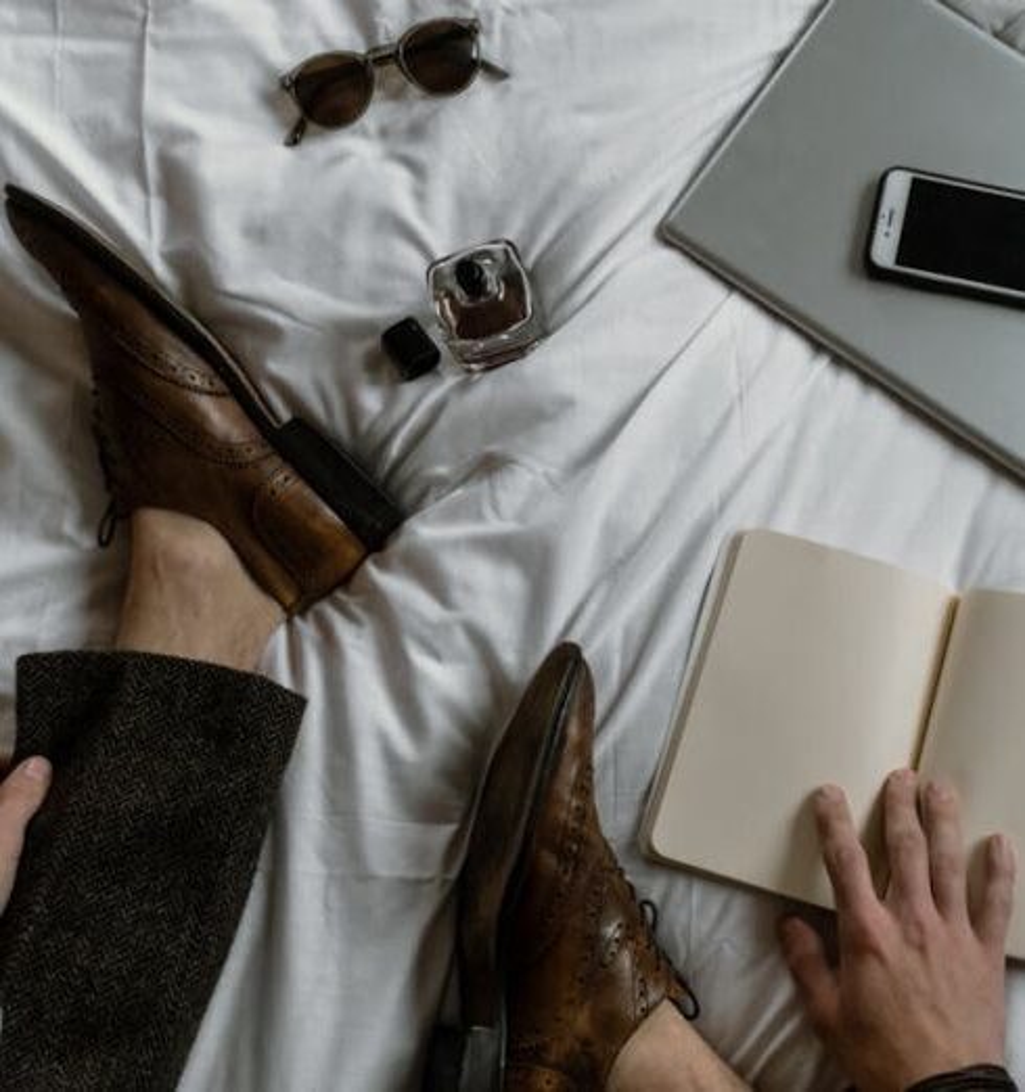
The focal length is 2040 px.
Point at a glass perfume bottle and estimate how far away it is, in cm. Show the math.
Pixel: (486, 304)
Opposite edges: (467, 249), (505, 362)
Size in the image = √((505 − 467)² + (362 − 249)²) = 119 px
Real size ≈ 7.8 cm
Depth = focal length × real size / size in the image = 2040 × 7.8 / 119 = 133.7 cm
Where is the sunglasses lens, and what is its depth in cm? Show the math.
Pixel: (333, 88)
Opposite edges: (300, 105), (371, 72)
Size in the image = √((371 − 300)² + (105 − 72)²) = 78 px
Real size ≈ 5.3 cm
Depth = focal length × real size / size in the image = 2040 × 5.3 / 78 = 138.6 cm
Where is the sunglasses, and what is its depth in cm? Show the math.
Pixel: (413, 57)
Opposite edges: (295, 101), (480, 42)
Size in the image = √((480 − 295)² + (101 − 42)²) = 194 px
Real size ≈ 12.9 cm
Depth = focal length × real size / size in the image = 2040 × 12.9 / 194 = 135.6 cm
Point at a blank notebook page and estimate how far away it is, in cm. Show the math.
Pixel: (798, 708)
Opposite edges: (714, 871), (869, 561)
Size in the image = √((869 − 714)² + (871 − 561)²) = 347 px
Real size ≈ 22.0 cm
Depth = focal length × real size / size in the image = 2040 × 22.0 / 347 = 129.3 cm
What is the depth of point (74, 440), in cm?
137.5
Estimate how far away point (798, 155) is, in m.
1.329
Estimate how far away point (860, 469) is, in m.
1.318
